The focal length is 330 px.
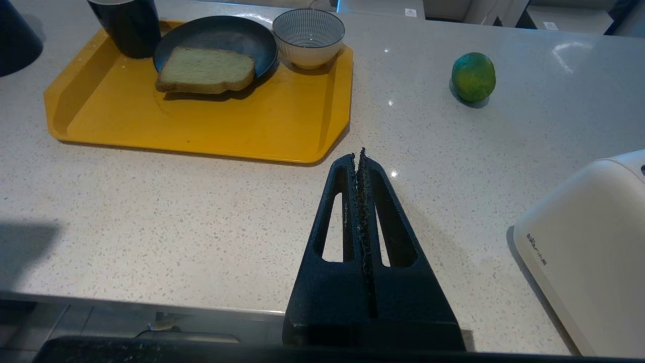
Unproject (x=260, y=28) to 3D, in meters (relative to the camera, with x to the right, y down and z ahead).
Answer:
(-0.116, -0.273, 0.570)

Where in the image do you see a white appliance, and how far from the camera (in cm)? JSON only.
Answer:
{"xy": [589, 252], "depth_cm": 27.9}

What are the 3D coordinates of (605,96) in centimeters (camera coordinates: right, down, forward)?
(48.7, -15.1, 55.5)

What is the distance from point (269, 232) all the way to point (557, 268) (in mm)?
301

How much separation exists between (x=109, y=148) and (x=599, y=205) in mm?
553

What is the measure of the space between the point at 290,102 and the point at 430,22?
370 millimetres

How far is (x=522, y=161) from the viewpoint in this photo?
46.1 cm

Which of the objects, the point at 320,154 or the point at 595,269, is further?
the point at 320,154

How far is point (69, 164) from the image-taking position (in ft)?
1.37

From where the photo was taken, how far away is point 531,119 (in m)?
0.51

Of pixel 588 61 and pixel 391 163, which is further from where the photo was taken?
pixel 588 61

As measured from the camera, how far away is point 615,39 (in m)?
0.66

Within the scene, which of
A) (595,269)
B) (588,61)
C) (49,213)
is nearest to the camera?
(595,269)

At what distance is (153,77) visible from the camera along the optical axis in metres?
0.52

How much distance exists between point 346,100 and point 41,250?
16.33 inches

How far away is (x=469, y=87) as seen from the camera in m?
0.49

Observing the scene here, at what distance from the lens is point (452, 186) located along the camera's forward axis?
42.9 centimetres

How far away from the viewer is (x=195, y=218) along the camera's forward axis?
0.38 meters
